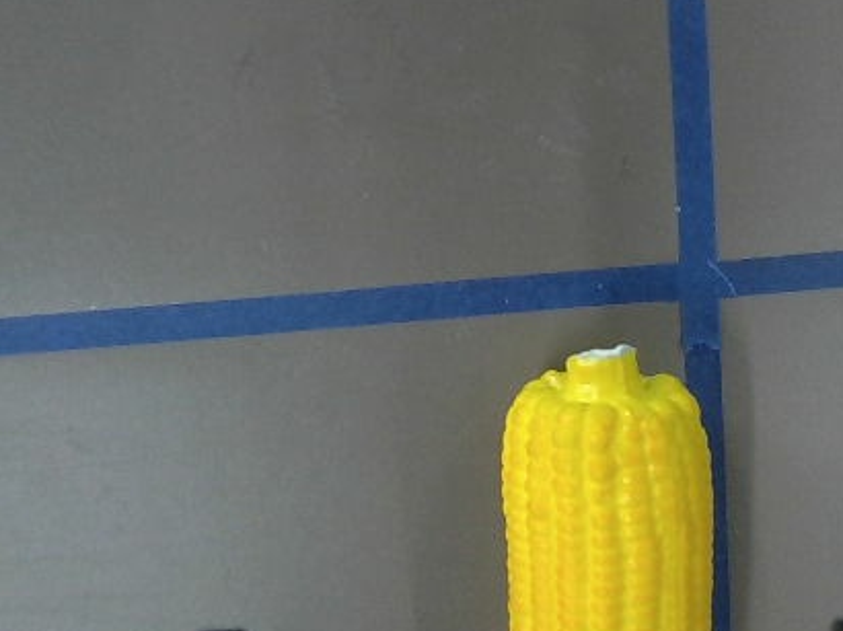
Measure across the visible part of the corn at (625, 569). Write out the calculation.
Real span ≈ 4.9 cm
Edges: (508, 569), (712, 569)
Apparent span = 712 − 508 = 204 px
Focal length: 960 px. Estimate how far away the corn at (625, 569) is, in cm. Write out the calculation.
Depth = focal length × real span / apparent span = 960 × 4.9 / 204 = 23.1 cm
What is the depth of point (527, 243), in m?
0.252
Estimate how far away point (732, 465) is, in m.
0.262
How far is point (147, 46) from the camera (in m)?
0.243
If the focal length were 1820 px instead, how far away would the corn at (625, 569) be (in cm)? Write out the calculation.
Depth = focal length × real span / apparent span = 1820 × 4.9 / 204 = 43.7 cm
